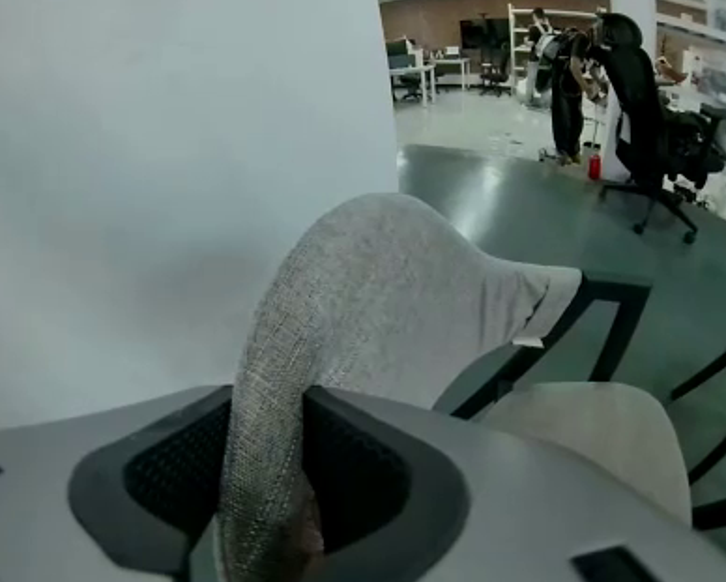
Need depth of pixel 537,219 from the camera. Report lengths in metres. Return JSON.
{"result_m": 1.542}
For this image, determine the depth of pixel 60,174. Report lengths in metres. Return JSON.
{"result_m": 0.173}
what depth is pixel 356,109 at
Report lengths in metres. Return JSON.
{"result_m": 0.553}
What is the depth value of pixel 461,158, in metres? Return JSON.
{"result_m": 2.289}
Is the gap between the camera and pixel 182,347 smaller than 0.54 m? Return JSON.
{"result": true}
